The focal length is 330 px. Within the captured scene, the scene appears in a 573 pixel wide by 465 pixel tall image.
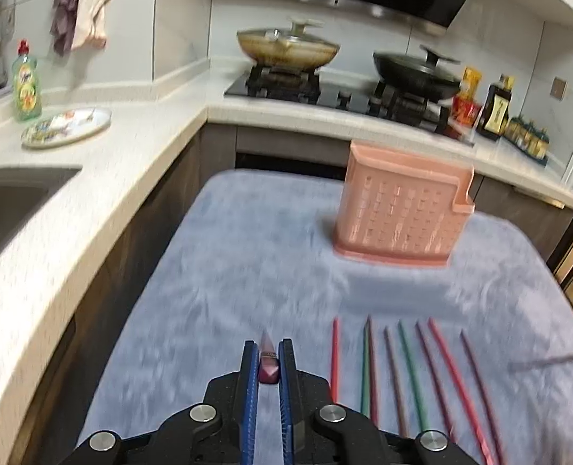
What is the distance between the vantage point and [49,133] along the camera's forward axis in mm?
521

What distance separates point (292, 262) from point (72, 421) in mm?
346

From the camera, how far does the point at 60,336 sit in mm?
245

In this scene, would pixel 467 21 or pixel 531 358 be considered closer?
pixel 531 358

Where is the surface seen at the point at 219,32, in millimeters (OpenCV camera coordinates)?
(-254, -817, 1128)

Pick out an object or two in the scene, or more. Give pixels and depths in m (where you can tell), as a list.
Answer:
- dark red chopstick (269, 370)
- green soap bottle (27, 83): 0.572 m
- grey-blue cloth (256, 249): 0.438 m
- pink perforated holder (406, 206): 0.396 m
- plate (66, 126): 0.553 m

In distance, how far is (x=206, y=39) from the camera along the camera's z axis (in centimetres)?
111.4

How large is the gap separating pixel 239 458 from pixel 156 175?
489 mm

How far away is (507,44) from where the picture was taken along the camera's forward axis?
104.6 centimetres

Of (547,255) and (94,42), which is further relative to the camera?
(547,255)

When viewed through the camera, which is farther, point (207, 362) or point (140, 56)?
point (140, 56)

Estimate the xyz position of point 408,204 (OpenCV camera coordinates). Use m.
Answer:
(0.155, -0.038, 0.394)

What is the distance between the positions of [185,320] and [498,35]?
63.24 inches

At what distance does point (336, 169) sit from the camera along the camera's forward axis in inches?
33.81

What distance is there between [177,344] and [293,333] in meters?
0.12

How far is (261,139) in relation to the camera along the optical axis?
809mm

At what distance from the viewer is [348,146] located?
2.673ft

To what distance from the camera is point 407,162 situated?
0.42m
